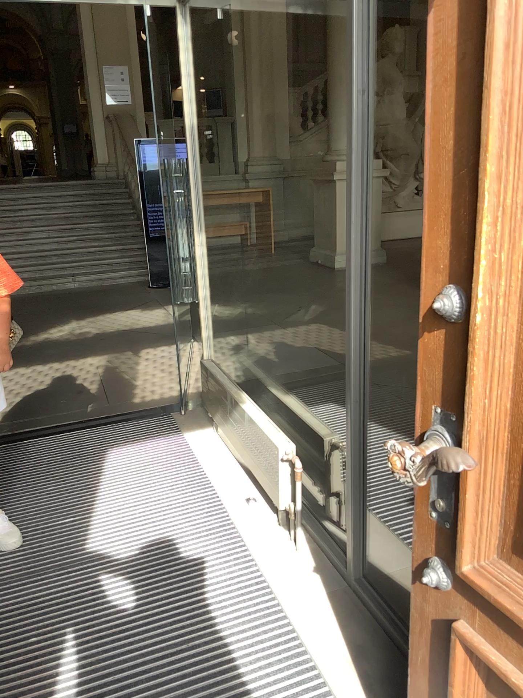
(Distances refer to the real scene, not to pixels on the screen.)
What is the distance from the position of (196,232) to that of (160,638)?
220 cm

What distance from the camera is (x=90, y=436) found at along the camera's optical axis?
3365mm

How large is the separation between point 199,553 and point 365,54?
184 cm

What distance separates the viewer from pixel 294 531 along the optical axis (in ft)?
7.75

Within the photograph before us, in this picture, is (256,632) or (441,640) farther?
(256,632)

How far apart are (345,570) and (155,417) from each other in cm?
185

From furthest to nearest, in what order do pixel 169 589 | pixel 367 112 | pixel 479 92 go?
pixel 169 589 → pixel 367 112 → pixel 479 92

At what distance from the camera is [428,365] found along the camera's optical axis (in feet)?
3.43

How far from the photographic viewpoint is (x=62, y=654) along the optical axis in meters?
1.84

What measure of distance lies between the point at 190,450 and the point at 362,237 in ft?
5.92

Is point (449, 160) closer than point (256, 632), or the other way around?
point (449, 160)

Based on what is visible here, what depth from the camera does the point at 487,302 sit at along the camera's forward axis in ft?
2.79

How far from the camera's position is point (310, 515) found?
2.42 meters

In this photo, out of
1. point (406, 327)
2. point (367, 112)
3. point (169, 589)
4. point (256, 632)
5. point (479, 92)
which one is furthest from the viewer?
point (406, 327)

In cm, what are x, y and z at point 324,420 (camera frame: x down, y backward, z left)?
(45, -334, -37)

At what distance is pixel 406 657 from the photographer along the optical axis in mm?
1614

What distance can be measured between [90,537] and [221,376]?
100 cm

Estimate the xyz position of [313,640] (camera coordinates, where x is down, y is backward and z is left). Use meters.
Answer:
(0.95, -1.83, -0.17)

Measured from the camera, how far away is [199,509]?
8.46 ft

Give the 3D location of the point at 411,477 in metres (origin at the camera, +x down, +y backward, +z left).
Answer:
(0.23, -0.99, -0.26)

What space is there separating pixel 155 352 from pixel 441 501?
12.9ft

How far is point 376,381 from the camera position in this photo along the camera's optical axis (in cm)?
394

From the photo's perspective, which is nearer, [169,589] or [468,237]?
[468,237]
